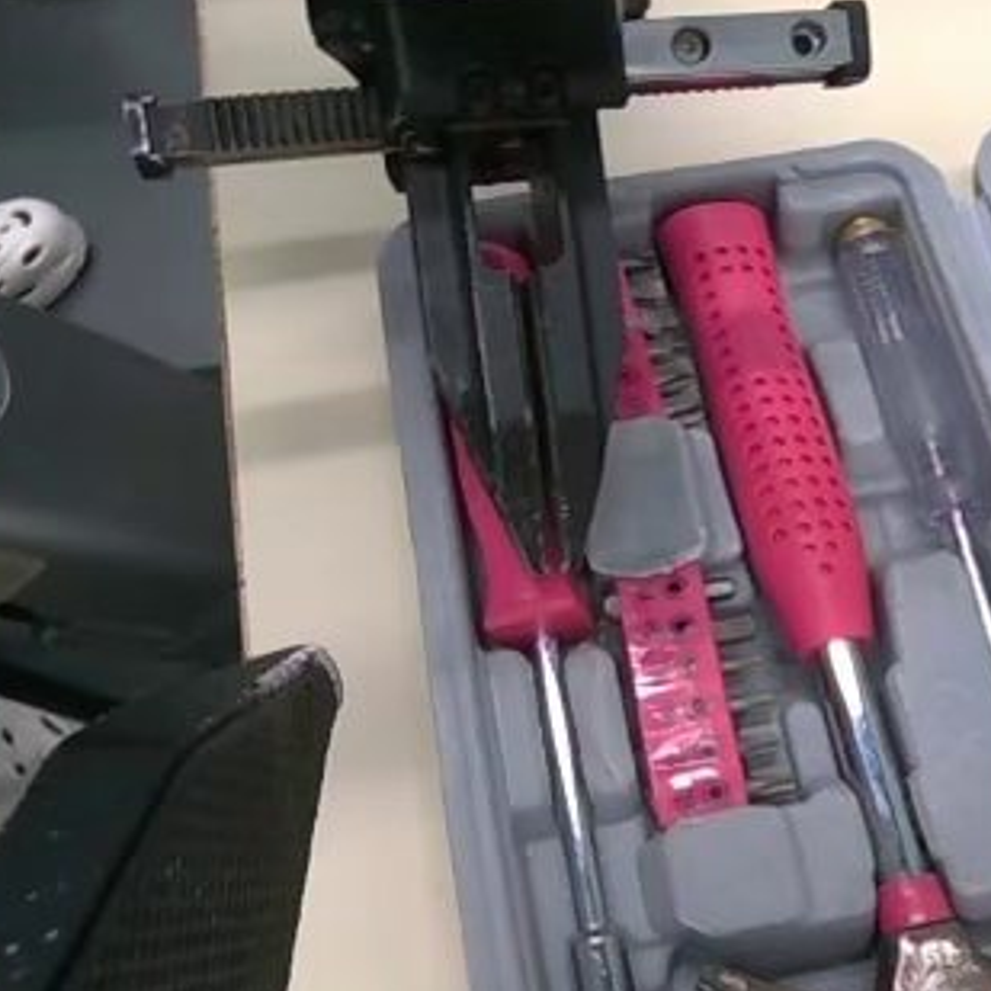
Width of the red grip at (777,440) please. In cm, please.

about 2.2 cm

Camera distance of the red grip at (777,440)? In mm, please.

about 239 mm

